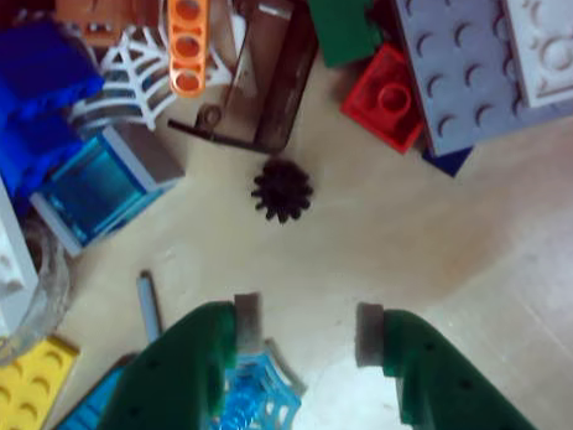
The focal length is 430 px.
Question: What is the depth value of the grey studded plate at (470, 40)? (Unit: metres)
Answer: Approximately 0.135 metres.

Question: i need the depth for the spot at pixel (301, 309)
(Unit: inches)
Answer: 7.0 inches.

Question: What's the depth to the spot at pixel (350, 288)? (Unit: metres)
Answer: Roughly 0.174 metres.

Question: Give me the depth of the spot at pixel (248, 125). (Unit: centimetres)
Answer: Depth: 16.1 centimetres.

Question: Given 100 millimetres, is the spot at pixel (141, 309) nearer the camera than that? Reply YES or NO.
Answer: NO

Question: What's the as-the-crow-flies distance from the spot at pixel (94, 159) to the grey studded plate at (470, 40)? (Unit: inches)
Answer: Around 5.1 inches.

